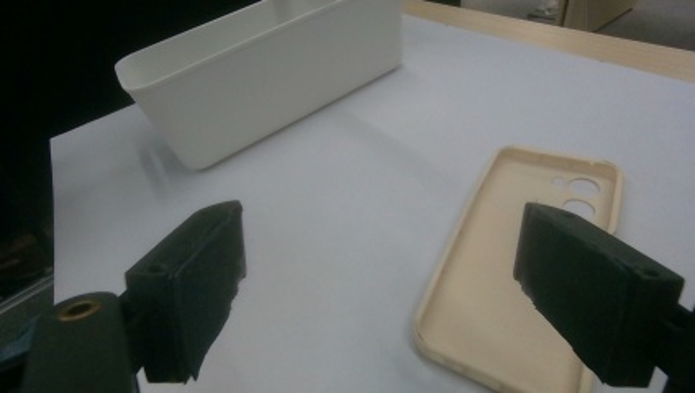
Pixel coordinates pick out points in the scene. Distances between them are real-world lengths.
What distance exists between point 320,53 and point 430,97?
0.375 feet

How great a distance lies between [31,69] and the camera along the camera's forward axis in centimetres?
49.9

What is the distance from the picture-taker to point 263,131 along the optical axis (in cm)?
34.6

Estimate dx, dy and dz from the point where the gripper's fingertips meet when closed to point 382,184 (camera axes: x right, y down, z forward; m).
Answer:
(0.019, -0.016, 0.166)

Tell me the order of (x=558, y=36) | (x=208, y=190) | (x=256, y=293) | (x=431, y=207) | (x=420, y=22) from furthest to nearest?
(x=420, y=22) → (x=558, y=36) → (x=208, y=190) → (x=431, y=207) → (x=256, y=293)

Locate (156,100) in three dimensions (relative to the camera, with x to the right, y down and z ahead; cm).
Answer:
(-15.0, -7.5, 28.0)

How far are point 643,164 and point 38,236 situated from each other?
5.286 ft

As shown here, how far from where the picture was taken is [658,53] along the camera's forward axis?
0.36 meters

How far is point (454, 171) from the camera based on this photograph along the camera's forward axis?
0.27m

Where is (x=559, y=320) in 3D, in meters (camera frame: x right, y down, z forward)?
(0.050, 0.029, 0.082)

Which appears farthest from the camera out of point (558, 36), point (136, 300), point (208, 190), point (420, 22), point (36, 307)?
point (36, 307)

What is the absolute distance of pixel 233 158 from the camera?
0.34m

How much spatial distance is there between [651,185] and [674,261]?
58 mm

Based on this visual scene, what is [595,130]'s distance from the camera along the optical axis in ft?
0.89

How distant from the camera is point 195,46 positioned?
14.05 inches

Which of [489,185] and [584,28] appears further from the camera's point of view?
[584,28]

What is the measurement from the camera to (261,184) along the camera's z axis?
1.009 feet

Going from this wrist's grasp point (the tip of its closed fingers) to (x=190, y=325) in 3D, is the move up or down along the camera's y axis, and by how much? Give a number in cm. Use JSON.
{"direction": "down", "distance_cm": 1.8}

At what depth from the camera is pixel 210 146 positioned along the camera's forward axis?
324mm

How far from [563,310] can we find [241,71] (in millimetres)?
294

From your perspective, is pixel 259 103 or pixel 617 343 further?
pixel 259 103

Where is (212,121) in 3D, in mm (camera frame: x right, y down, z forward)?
(-118, -65, 312)

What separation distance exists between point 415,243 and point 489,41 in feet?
0.97

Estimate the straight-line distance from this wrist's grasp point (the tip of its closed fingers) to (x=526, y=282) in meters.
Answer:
0.05

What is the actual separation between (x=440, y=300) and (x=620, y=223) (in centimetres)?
12.0

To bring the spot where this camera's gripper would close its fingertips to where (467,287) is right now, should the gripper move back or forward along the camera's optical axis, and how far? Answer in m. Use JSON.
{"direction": "forward", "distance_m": 0.092}

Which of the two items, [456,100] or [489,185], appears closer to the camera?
[489,185]
